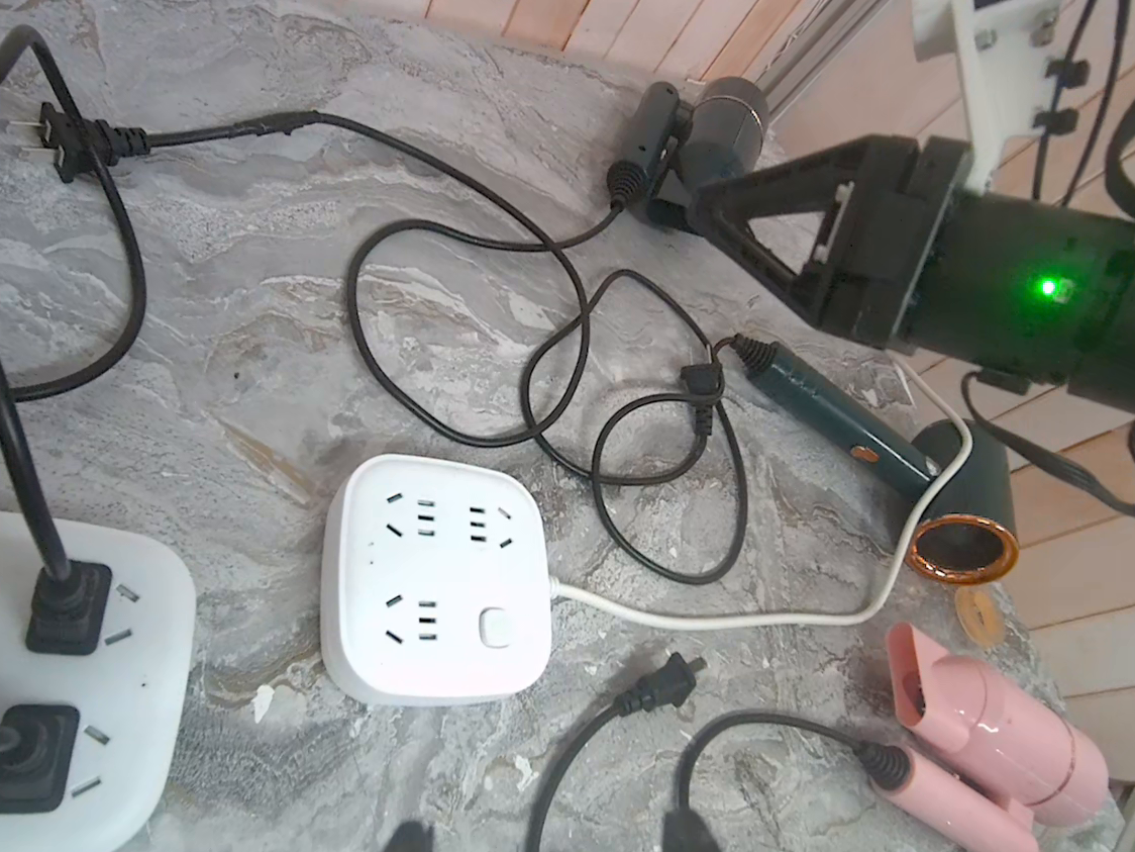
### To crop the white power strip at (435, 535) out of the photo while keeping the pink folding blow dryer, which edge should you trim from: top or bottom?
top

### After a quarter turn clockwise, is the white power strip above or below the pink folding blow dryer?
above

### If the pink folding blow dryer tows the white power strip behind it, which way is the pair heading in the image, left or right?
right

